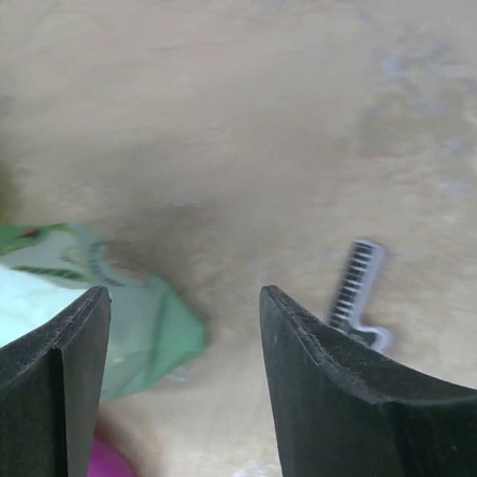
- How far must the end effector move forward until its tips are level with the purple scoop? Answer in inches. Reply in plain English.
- Roughly 0.5 inches.
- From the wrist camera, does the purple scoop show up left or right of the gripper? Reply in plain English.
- Left!
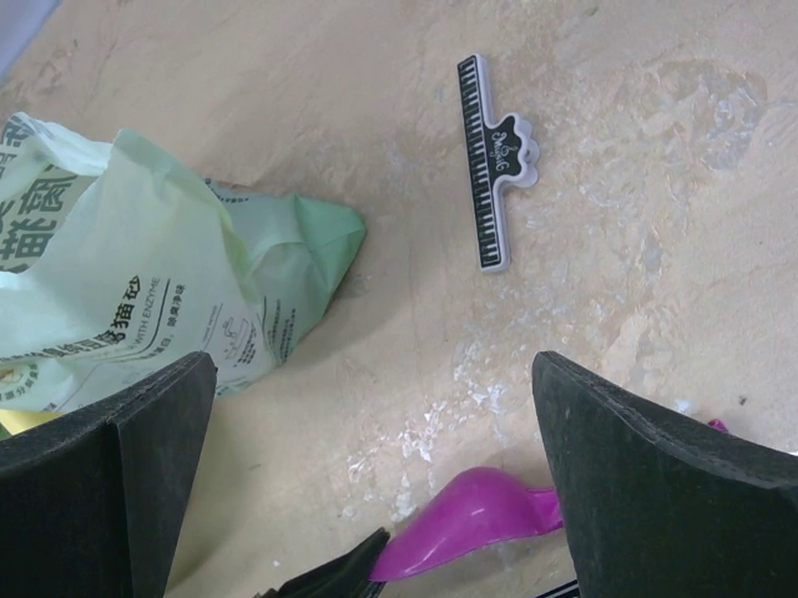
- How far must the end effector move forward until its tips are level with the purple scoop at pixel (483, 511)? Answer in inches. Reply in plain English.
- Roughly 0.7 inches.
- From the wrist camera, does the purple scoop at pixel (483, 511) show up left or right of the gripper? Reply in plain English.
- Right!
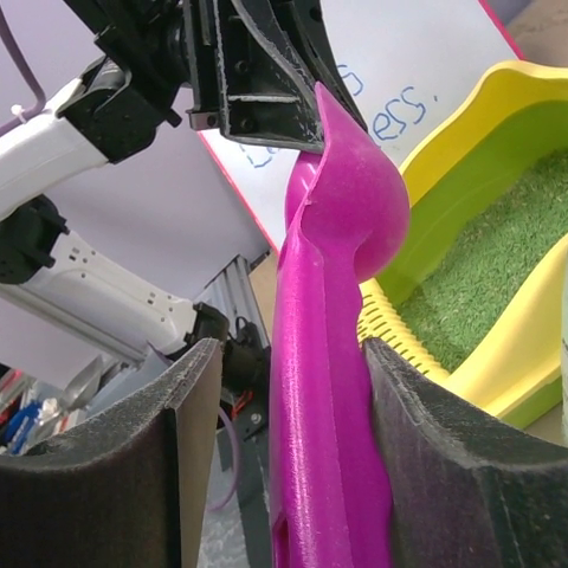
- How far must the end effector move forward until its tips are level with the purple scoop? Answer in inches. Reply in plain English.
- Roughly 1.9 inches.
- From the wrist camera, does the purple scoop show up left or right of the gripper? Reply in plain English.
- Right!
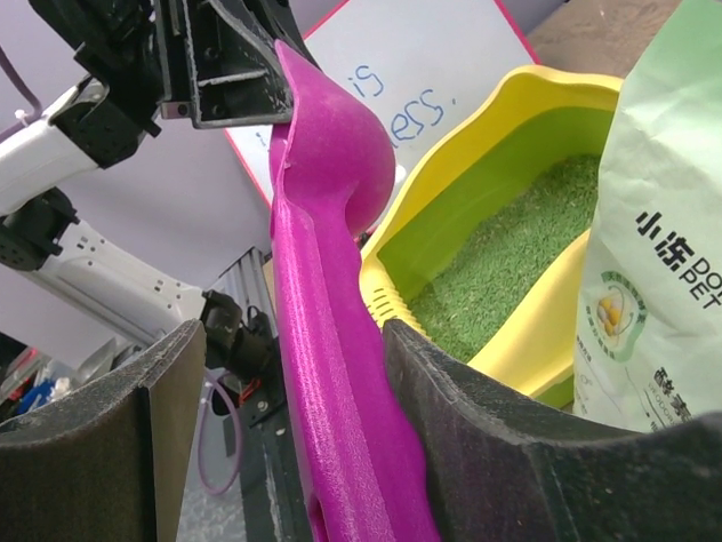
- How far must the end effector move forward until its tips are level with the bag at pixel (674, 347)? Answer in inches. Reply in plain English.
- Roughly 1.2 inches.
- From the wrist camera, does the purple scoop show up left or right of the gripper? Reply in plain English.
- Right!
